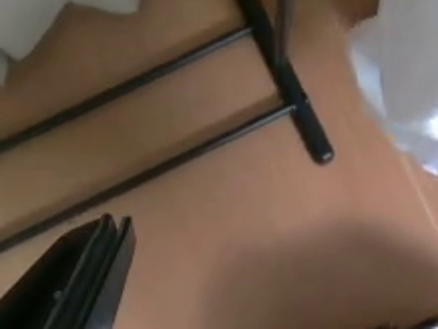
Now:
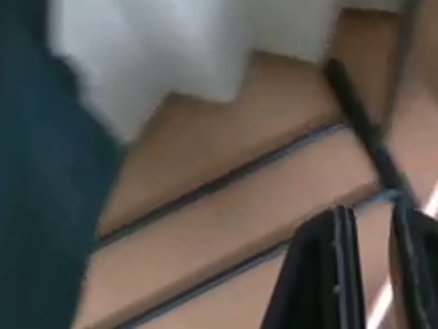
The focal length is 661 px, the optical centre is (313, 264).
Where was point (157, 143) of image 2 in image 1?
[55, 55]
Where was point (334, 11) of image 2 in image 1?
out of view
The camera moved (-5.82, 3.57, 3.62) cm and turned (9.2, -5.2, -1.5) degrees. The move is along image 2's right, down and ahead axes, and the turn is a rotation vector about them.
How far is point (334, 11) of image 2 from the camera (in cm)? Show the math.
In image 1: out of view, so can't triangulate
Depth by eye ≈ 127.4 cm
